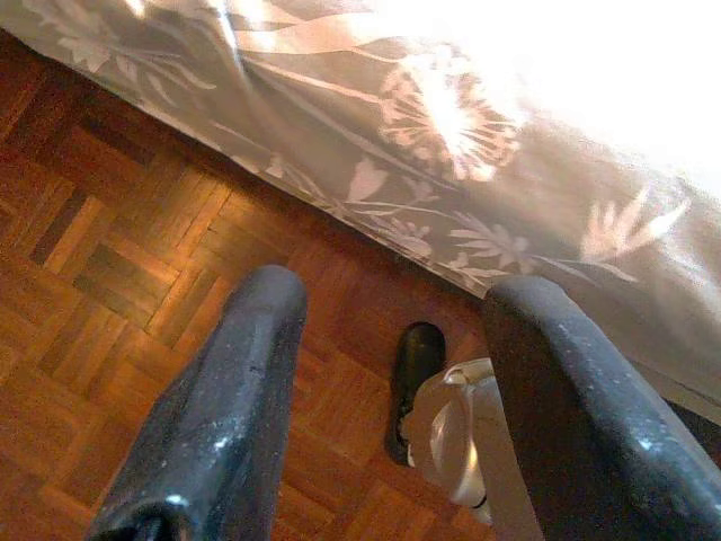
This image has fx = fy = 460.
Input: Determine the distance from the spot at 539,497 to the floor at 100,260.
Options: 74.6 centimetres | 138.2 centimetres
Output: 74.6 centimetres
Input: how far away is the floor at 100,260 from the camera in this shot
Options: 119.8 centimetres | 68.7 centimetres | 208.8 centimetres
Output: 68.7 centimetres
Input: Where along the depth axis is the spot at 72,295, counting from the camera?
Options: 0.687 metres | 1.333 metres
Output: 0.687 metres
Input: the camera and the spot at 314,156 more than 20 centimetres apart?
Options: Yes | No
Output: Yes
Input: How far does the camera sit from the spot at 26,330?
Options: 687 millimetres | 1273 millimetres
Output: 687 millimetres
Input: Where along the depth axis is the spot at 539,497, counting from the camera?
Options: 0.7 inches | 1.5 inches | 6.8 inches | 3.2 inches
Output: 3.2 inches
